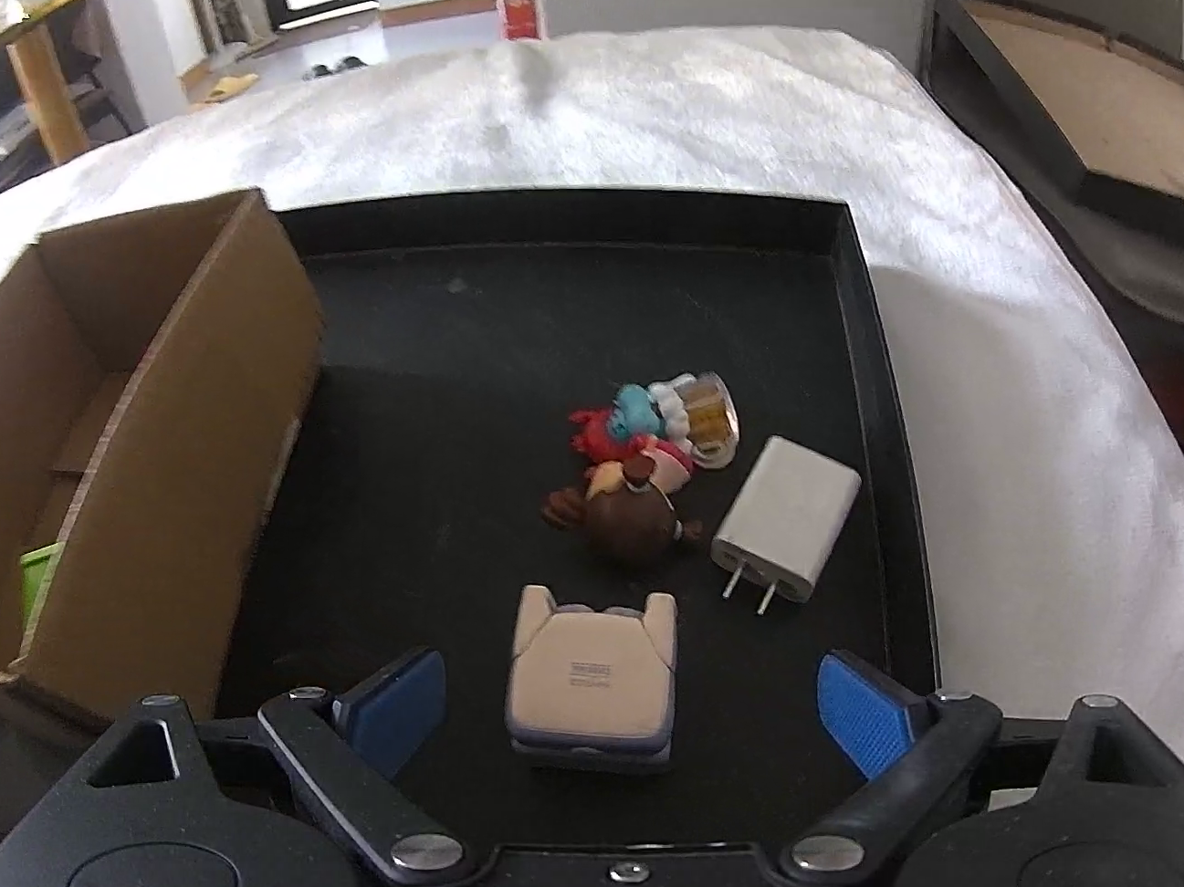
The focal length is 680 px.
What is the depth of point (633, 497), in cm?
19.8
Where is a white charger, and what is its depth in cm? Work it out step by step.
Position in the image: (785, 522)
Edges: (731, 505), (830, 552)
Size in the image = sqrt((830 - 731)^2 + (552 - 505)^2) = 110 px
True size: about 3.3 cm
Distance = focal length * true size / size in the image = 680 * 3.3 / 110 = 20.4 cm
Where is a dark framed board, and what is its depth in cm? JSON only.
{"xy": [1105, 101], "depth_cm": 43.9}
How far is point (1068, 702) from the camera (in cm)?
17.3
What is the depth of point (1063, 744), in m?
0.069
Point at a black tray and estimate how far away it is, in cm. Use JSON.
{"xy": [876, 401], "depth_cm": 23.0}
